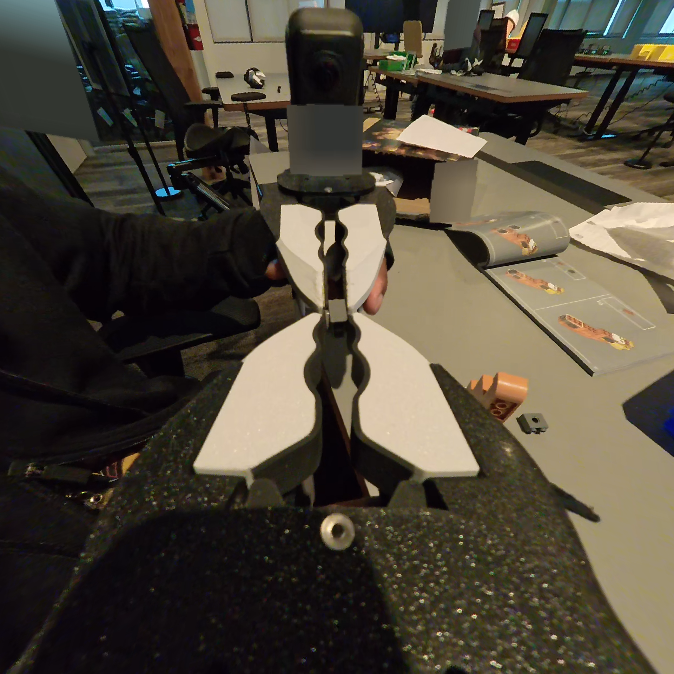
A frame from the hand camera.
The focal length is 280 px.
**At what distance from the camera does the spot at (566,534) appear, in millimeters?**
I'd estimate 54 mm.

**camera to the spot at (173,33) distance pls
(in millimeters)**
I'd say 2007 mm.

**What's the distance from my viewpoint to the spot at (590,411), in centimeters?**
Its depth is about 25.3 cm.

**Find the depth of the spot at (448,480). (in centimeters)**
Somewhere near 6.2 cm.

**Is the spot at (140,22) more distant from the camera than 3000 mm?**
no

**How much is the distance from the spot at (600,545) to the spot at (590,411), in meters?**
Somewhere around 0.110 m.

